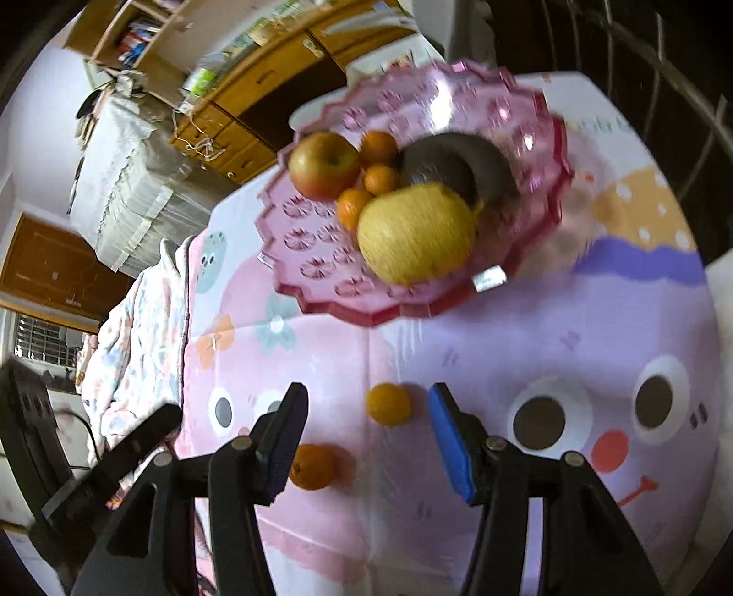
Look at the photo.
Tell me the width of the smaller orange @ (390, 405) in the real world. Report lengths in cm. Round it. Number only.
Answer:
4
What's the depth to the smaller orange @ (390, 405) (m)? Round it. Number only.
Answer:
0.19
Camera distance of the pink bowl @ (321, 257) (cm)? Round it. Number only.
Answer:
24
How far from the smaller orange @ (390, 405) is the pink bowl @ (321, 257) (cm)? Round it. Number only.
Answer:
13
